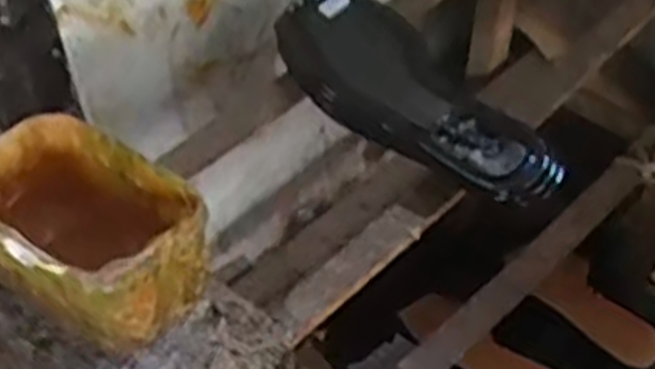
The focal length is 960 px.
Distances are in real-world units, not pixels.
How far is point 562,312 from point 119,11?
537 mm

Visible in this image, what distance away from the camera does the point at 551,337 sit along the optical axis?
977 millimetres

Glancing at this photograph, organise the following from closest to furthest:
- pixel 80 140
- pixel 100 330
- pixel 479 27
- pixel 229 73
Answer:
pixel 100 330
pixel 80 140
pixel 229 73
pixel 479 27

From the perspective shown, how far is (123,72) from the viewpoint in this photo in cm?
77.5

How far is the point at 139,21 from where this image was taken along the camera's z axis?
76.5 centimetres

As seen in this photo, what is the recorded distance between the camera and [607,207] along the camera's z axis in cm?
93.9

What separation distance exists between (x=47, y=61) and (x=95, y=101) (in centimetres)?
5.7

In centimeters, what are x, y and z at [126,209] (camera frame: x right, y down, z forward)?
(-12.9, 1.6, 63.6)

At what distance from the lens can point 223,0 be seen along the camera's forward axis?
0.833 meters

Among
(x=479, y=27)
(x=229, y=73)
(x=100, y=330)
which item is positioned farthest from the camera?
(x=479, y=27)

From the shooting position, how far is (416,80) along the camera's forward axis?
0.715 meters

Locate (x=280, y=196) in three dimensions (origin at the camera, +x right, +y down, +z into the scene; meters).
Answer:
(-0.050, 0.014, 1.044)

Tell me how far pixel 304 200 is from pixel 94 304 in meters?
0.561

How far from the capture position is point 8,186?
1.960ft

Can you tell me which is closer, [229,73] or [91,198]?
[91,198]

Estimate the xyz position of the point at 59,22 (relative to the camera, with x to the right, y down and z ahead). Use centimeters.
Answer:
(-18.9, -11.5, 71.2)

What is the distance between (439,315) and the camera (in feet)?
3.365

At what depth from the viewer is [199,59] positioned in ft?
2.767

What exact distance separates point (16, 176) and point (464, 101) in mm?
304

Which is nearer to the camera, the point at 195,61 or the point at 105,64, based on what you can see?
the point at 105,64

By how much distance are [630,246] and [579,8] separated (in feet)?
0.973

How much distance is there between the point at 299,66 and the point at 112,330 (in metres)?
0.287

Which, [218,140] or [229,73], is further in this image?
[229,73]
